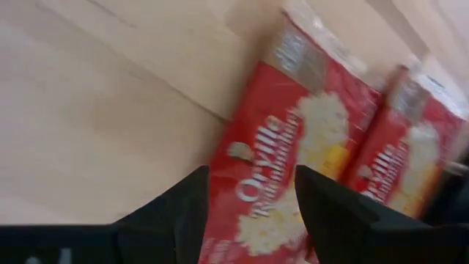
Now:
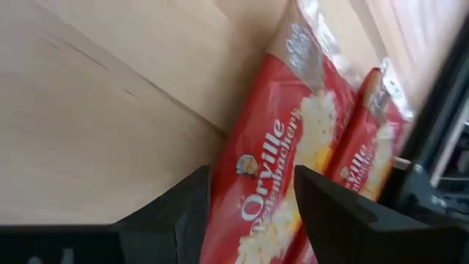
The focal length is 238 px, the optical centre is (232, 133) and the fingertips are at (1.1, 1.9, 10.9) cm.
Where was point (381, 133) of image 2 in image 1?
[416, 132]
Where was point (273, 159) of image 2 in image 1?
[271, 150]
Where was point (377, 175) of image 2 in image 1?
[416, 178]
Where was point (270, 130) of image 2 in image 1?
[263, 124]
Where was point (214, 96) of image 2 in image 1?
[225, 95]
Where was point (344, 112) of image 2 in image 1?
[358, 112]
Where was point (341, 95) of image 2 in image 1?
[353, 95]
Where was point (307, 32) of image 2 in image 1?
[301, 40]
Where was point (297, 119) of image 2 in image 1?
[296, 116]
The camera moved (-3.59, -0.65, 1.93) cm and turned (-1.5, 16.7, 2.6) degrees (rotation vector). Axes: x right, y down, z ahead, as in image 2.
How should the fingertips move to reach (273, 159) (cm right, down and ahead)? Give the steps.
Match in image 1: (271, 150)
Lens distortion: small
With the camera's turn undone = (271, 150) rotated by (1.5, -16.7, -2.6) degrees = (202, 143)
Parallax in x = 202 - 273 = -71 px
Pixels from centre = 202 - 232 = -30 px
Depth = (focal length * move right - pixels from centre * move ahead) / parallax = (238 * (-3.59) - (-30) * 1.93) / (-71) = (-854.42 - (-57.9)) / (-71) = -796.52 / (-71) = 11.2 cm
Right of the camera = (x - centre x) * depth / focal length = (273 - 232) * 11.2 / 238 = 1.9 cm
Down from the camera = (y - centre y) * depth / focal length = (159 - 133) * 11.2 / 238 = 1.2 cm
Offset = (right, down, depth) - fingertips = (1.9, 1.2, 11.2) - (1.1, 1.9, 10.9) = (0.8, -0.7, 0.3) cm
Would the fingertips close on that exact spot? yes
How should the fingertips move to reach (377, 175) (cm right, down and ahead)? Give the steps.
Match in image 1: (416, 178)
Lens distortion: small
With the camera's turn undone = (416, 178) rotated by (1.5, -16.7, -2.6) degrees = (324, 160)
Parallax in x = 324 - 377 = -53 px
Pixels from centre = 324 - 232 = 92 px
Depth = (focal length * move right - pixels from centre * move ahead) / parallax = (238 * (-3.59) - 92 * 1.93) / (-53) = (-854.42 - 177.56) / (-53) = -1031.98 / (-53) = 19.5 cm
Right of the camera ~ 12.1 cm
Down from the camera ~ 3.5 cm
Offset = (right, down, depth) - fingertips = (12.1, 3.5, 19.5) - (1.1, 1.9, 10.9) = (11.0, 1.6, 8.6) cm
Would the fingertips close on that exact spot? no
